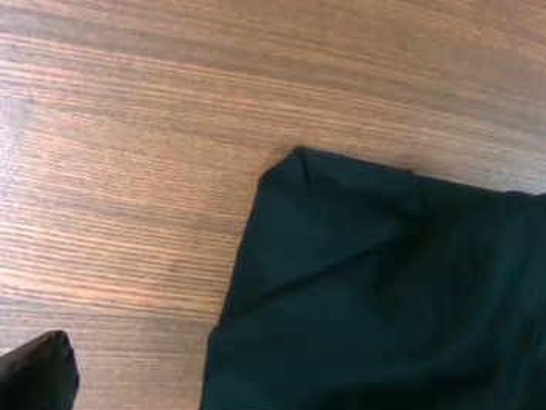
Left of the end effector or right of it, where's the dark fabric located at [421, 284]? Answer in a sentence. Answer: The answer is right.
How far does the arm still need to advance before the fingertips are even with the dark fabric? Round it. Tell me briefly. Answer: Looks like 0.18 m.
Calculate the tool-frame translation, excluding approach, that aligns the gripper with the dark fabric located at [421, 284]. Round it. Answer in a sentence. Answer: Move 0.06 m to the right and 0.12 m down.
